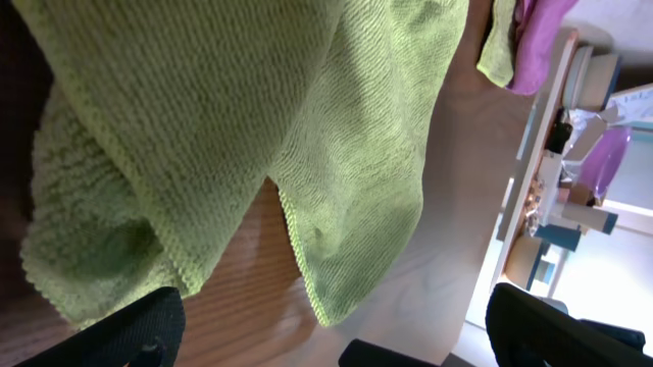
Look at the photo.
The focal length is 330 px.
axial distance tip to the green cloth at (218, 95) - 2 cm
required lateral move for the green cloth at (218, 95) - left
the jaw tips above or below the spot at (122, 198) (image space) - below
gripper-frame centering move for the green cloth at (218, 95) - 3 cm left; 5 cm up
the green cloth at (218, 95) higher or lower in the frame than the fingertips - higher
